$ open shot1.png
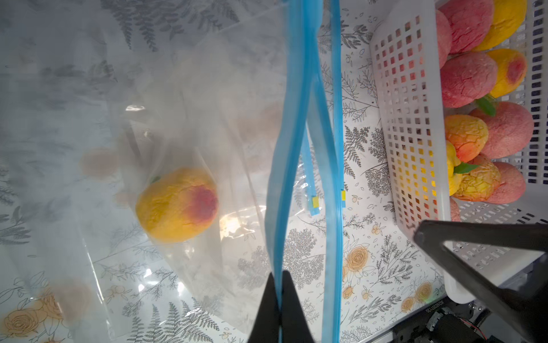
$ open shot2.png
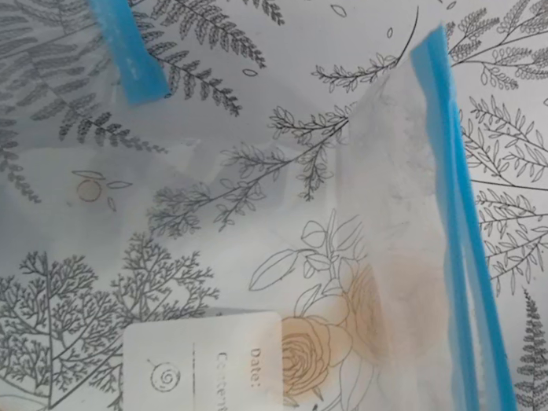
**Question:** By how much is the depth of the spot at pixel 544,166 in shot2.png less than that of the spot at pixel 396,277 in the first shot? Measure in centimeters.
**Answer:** 13.2 centimeters.

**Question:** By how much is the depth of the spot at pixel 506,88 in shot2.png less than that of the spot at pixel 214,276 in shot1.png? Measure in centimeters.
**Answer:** 3.9 centimeters.

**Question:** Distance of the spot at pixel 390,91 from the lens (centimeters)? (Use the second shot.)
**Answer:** 20.5 centimeters.

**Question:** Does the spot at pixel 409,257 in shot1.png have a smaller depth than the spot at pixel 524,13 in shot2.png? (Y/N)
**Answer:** N.

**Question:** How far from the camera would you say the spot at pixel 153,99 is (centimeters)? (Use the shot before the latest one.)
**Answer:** 19.6 centimeters.

